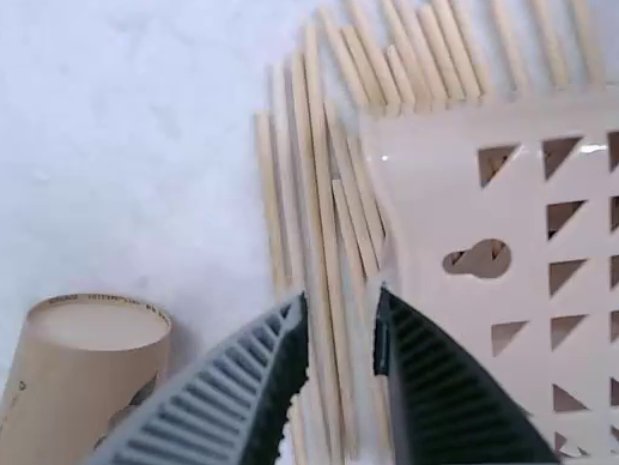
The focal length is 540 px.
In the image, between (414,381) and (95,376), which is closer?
(414,381)

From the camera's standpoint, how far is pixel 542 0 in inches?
7.55

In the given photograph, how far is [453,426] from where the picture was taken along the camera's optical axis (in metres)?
0.089

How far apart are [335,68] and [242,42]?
0.038m

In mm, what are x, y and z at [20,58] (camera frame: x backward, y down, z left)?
(-231, -73, 120)

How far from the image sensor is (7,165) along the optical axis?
246 mm

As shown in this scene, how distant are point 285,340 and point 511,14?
153 millimetres

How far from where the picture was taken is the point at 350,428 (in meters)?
0.256

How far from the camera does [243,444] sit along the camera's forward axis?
0.290 ft

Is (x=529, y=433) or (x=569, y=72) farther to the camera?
(x=569, y=72)

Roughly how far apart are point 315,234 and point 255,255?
0.097ft

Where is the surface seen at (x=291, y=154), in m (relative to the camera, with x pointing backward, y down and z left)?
(-0.219, -0.032, 0.007)

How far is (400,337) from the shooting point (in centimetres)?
11.5

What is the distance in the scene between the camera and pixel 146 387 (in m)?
0.227

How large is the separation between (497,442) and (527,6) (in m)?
0.167

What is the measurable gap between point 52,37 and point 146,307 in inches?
4.73

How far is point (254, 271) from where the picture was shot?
0.790 ft

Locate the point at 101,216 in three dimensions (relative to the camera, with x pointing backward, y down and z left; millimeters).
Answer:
(-246, -7, 92)

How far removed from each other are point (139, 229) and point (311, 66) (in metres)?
0.105

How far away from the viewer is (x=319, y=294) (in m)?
0.236

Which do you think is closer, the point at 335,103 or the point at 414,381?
the point at 414,381
